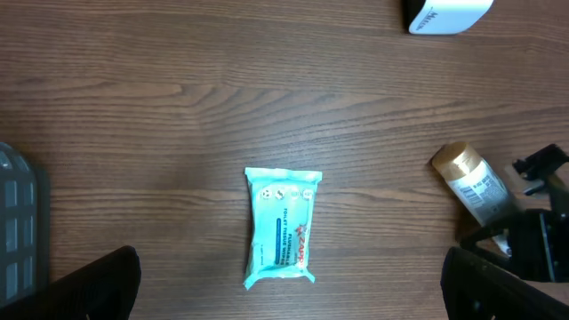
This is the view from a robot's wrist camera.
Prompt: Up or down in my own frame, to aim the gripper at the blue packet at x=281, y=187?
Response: down

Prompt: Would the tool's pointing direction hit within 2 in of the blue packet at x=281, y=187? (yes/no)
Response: no

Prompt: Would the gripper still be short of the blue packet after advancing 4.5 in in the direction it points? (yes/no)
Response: yes

